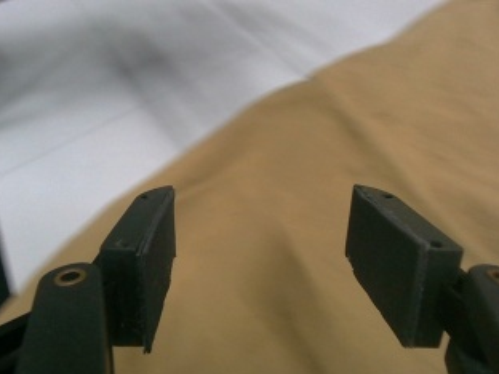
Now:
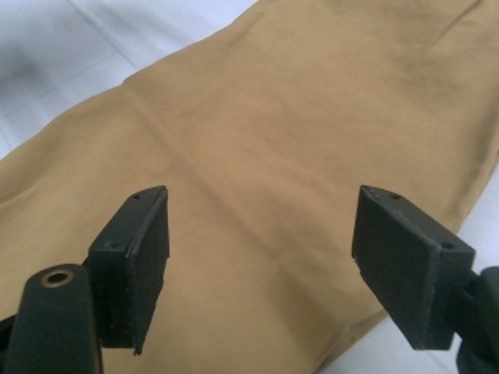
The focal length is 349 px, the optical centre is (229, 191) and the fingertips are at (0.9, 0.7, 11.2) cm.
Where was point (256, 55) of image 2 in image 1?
[437, 63]
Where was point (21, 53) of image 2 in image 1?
[149, 41]
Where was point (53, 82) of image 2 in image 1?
[187, 74]
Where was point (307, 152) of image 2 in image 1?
out of view
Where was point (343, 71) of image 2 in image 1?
out of view
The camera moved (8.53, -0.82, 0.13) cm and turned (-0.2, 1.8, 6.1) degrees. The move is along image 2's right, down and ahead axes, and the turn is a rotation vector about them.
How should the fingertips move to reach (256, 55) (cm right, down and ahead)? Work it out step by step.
Match in image 1: (437, 63)
Lens distortion: small
Without the rotation = (437, 63) rotated by (0.2, -1.8, -6.1) degrees = (408, 43)
Disparity in x = 408 - 256 = 152 px
Pixels from centre = 408 - 229 = 179 px
Depth = (focal length * move right - pixels from centre * move ahead) / disparity = (349 * 8.53 - 179 * 0.13) / 152 = (2976.97 - 23.27) / 152 = 2953.7 / 152 = 19.4 cm
Right of the camera = (x - centre x) * depth / focal length = (256 - 229) * 19.4 / 349 = 1.5 cm
Down from the camera = (y - centre y) * depth / focal length = (55 - 191) * 19.4 / 349 = -7.6 cm
From the fingertips = (right, down, depth) - fingertips = (1.5, -7.6, 19.4) - (0.9, 0.7, 11.2) = (0.6, -8.3, 8.2) cm
Is that point where the fingertips would close? no
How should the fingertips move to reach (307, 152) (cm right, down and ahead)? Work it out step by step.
Match in image 1: out of view, so can't triangulate
Depth ~ 16.3 cm
Right of the camera = (x - centre x) * depth / focal length = (307 - 229) * 16.3 / 349 = 3.6 cm
Down from the camera = (y - centre y) * depth / focal length = (152 - 191) * 16.3 / 349 = -1.8 cm
From the fingertips = (right, down, depth) - fingertips = (3.6, -1.8, 16.3) - (0.9, 0.7, 11.2) = (2.7, -2.5, 5.1) cm
Is that point where the fingertips would close? no
